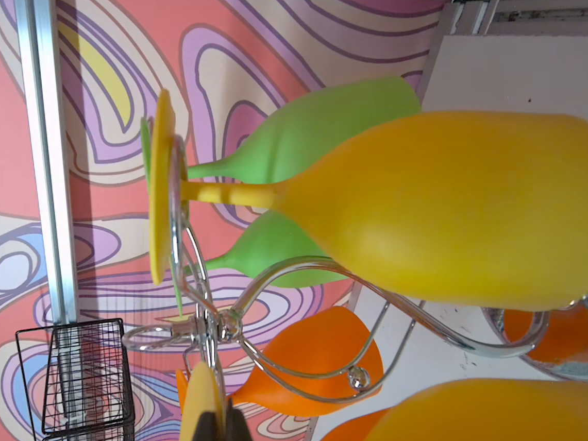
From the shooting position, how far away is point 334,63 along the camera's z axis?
1.505 feet

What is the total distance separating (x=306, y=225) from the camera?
0.509 ft

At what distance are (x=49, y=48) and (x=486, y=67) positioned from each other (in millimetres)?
439

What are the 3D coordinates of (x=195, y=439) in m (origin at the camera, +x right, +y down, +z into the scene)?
(-0.023, 0.048, 0.076)

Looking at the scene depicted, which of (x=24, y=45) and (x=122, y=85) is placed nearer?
(x=24, y=45)

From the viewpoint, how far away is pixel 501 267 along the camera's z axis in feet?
0.489

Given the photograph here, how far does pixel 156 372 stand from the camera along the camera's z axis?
0.552 meters

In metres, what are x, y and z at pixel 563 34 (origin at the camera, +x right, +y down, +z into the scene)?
(0.223, -0.149, 0.366)

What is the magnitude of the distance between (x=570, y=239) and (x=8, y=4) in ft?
1.429

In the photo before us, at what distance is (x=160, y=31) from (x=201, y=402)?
14.55 inches

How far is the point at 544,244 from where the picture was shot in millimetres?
148

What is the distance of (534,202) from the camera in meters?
0.146

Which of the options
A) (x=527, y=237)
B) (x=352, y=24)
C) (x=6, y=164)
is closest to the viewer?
(x=527, y=237)

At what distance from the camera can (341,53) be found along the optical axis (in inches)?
18.05

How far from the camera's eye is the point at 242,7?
0.383m

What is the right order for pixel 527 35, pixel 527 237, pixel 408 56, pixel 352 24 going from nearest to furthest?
1. pixel 527 237
2. pixel 527 35
3. pixel 352 24
4. pixel 408 56

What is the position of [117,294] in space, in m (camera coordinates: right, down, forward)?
(-0.259, 0.102, 0.462)

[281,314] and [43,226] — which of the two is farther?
[281,314]

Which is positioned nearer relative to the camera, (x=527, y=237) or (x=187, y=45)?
(x=527, y=237)

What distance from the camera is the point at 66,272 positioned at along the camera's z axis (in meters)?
0.370

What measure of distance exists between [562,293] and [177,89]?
36.9 cm

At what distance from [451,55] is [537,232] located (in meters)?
0.369

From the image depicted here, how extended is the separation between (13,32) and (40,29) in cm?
4.4
